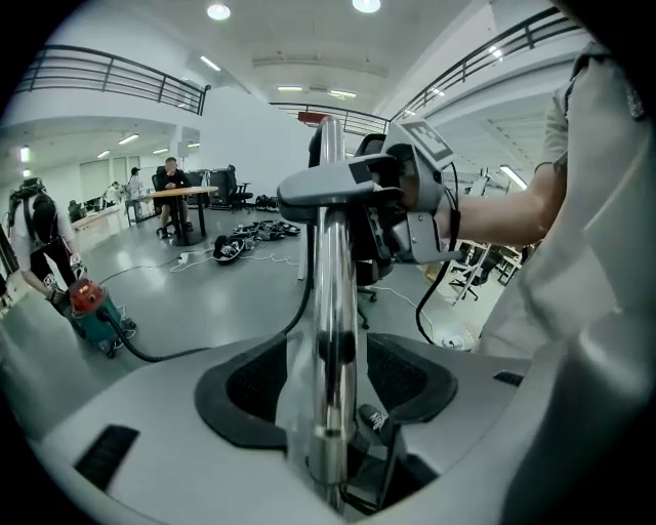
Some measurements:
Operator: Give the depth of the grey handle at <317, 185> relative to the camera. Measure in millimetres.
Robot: About 120 millimetres.
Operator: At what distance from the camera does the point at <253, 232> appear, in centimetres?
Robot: About 224 centimetres.
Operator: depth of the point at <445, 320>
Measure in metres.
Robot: About 1.30 metres.
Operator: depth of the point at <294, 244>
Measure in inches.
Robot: About 93 inches.
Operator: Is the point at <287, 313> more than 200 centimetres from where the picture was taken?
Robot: Nope.
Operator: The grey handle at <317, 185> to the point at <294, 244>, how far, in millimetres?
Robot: About 2312 millimetres.
